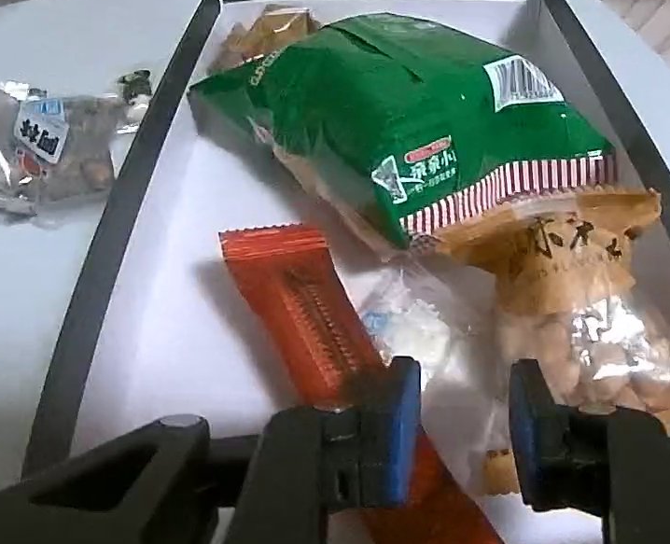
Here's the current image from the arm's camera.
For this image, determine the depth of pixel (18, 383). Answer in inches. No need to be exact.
8 in.

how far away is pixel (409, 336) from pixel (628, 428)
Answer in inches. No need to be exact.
4 in.

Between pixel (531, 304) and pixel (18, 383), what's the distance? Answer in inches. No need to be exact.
6 in.

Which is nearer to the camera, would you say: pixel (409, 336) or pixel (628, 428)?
Pixel (628, 428).

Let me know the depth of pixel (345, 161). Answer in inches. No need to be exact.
8 in.

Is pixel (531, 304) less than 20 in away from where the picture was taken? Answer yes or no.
Yes.

